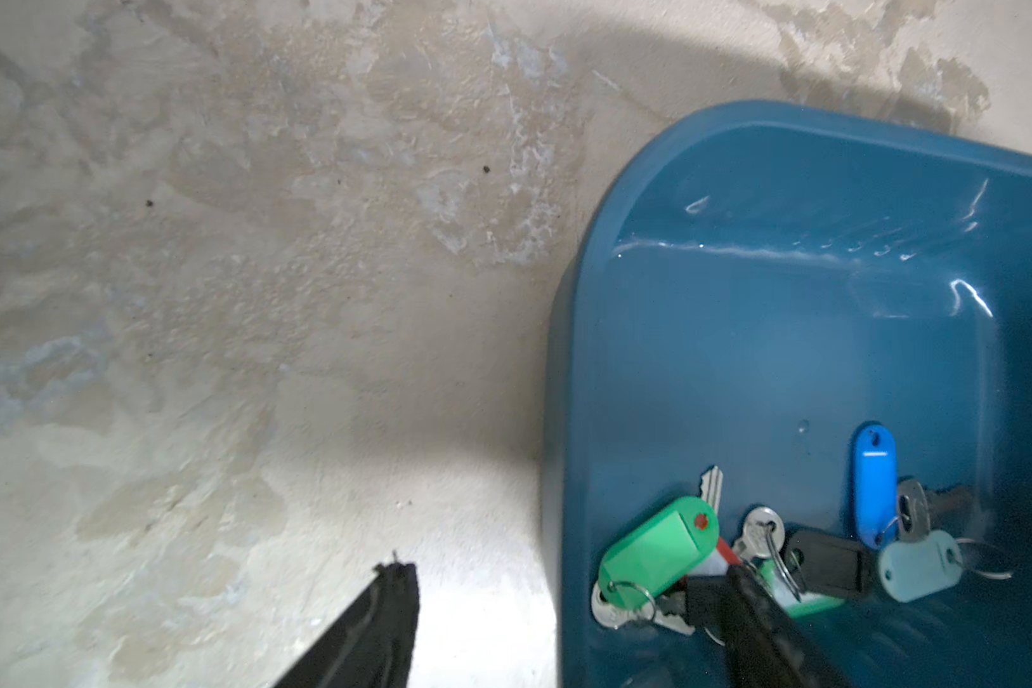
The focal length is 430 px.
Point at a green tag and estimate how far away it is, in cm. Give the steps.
Position in the image: (658, 548)
Endpoints: (601, 596), (714, 511)
Apparent span = sqrt((714 - 601)^2 + (596 - 511)^2) = 141 px
Actual span: about 4.9 cm
Depth = focal length * actual span / apparent span = 430 * 4.9 / 141 = 14.9 cm
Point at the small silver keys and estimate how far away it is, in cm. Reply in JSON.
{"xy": [760, 535], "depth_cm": 16.5}
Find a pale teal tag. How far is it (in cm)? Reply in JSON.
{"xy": [918, 565], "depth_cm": 18.3}
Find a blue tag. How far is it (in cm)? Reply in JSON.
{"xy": [875, 482], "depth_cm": 17.9}
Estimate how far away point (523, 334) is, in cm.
14.5
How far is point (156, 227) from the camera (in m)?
0.116
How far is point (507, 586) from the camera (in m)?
0.144
